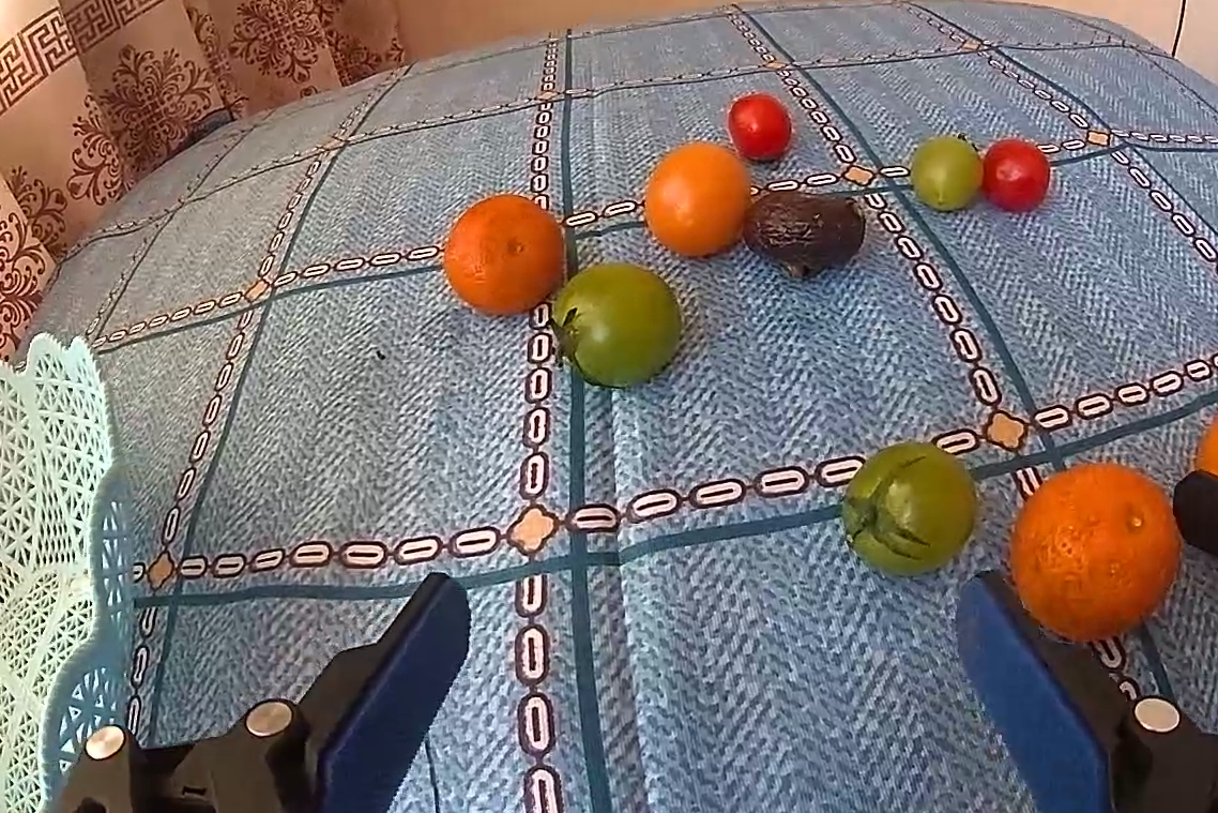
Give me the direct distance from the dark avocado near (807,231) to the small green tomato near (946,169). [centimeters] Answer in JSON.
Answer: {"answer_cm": 7.2}
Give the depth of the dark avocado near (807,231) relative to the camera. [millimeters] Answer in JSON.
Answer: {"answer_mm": 187}
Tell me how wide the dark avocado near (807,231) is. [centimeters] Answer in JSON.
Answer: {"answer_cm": 2.5}
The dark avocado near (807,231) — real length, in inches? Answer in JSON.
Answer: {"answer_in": 1.4}
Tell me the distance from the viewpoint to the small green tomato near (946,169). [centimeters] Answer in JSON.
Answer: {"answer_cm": 21.5}
